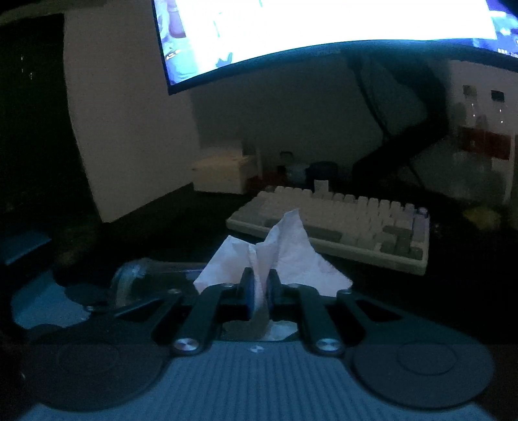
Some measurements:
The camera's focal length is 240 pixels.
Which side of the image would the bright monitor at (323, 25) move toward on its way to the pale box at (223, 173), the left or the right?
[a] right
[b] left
b
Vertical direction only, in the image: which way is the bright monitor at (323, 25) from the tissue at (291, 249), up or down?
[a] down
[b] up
b
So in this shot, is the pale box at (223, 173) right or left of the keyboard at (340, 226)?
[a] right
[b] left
b
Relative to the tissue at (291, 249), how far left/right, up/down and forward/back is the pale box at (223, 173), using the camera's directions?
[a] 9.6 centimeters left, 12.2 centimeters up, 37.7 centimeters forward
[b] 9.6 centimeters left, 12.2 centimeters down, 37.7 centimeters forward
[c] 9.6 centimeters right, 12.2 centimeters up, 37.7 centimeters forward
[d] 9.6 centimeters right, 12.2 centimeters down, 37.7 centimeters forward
a
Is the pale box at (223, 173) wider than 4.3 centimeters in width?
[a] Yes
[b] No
a
